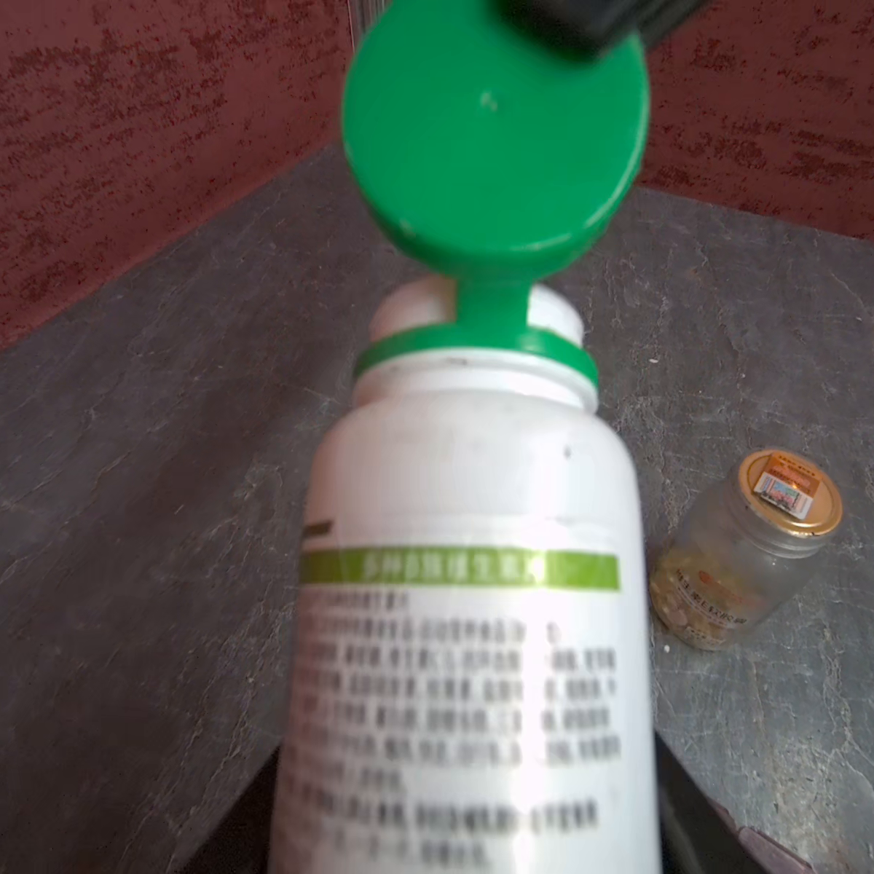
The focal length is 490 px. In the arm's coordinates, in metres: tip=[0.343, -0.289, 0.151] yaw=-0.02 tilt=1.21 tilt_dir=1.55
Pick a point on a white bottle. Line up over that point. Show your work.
White bottle: pixel (467, 754)
Where the gripper would land: (464, 718)
Error right in the image ≈ 0.000 m
Error up in the image ≈ -0.015 m
Image right, in the arm's axes = (cos(yaw), sin(yaw)) = (cos(-0.02), sin(-0.02)) = (1.000, -0.020)
Image up, in the arm's axes = (-sin(yaw), cos(yaw)) = (0.020, 1.000)
Move = error right * image right + error up * image up = 0.000 * (1.000, -0.020) + (-0.015) * (0.020, 1.000) = (0.000, -0.015) m
Goal = tip + move = (0.343, -0.289) + (0.000, -0.015) = (0.343, -0.304) m
Distance to move = sqrt(0.000^2 + (-0.015)^2) = 0.015 m
Lined up already (within 0.02 m)? 0.015 < 0.02, so yes
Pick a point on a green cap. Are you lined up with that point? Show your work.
Green cap: pixel (496, 132)
Where the gripper would land: (464, 718)
Error right in the image ≈ 0.004 m
Error up in the image ≈ 0.040 m
Image right, in the arm's axes = (cos(yaw), sin(yaw)) = (cos(-0.02), sin(-0.02)) = (1.000, -0.020)
Image up, in the arm's axes = (-sin(yaw), cos(yaw)) = (0.020, 1.000)
Move = error right * image right + error up * image up = 0.004 * (1.000, -0.020) + 0.040 * (0.020, 1.000) = (0.005, 0.040) m
Goal = tip + move = (0.343, -0.289) + (0.005, 0.040) = (0.348, -0.249) m
Distance to move = sqrt(0.005^2 + 0.040^2) = 0.040 m
Lined up (within 0.02 m)? 0.040 >= 0.02, so no
